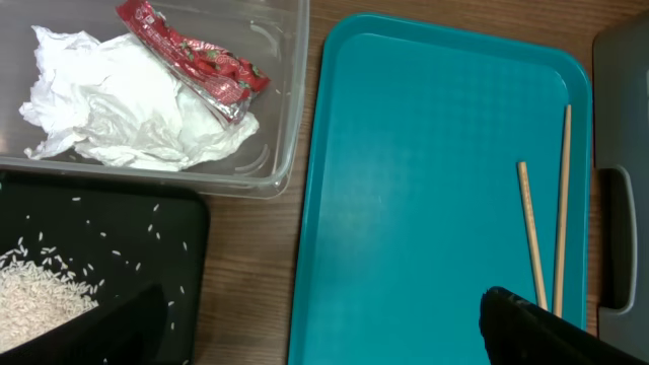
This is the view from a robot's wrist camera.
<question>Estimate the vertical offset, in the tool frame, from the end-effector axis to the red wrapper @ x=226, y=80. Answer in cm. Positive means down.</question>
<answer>-2.7</answer>
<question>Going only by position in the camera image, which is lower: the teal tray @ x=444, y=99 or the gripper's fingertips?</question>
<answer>the gripper's fingertips</answer>
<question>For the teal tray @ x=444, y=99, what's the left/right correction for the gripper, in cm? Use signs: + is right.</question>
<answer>12.9</answer>
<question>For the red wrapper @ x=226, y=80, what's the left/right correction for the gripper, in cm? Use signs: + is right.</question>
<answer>-8.5</answer>
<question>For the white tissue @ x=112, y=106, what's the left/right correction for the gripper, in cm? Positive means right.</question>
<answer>-18.1</answer>
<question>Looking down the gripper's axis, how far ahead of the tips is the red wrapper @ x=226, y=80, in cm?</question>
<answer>22.5</answer>
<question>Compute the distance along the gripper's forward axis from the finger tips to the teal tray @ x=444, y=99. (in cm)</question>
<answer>28.7</answer>
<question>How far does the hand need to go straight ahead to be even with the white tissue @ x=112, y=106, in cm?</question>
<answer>20.7</answer>
